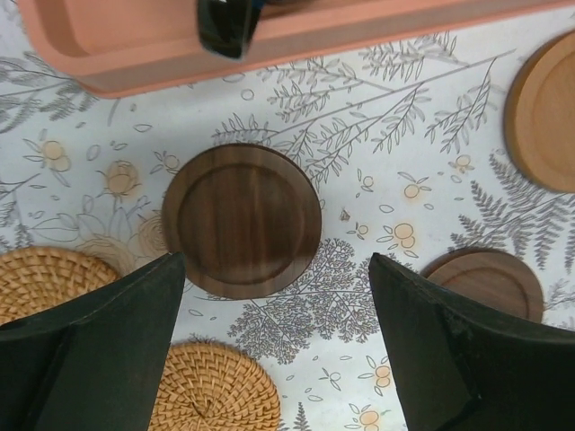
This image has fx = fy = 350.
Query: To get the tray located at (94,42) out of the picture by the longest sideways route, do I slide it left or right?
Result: Right
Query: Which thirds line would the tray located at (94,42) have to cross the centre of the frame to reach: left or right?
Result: Right
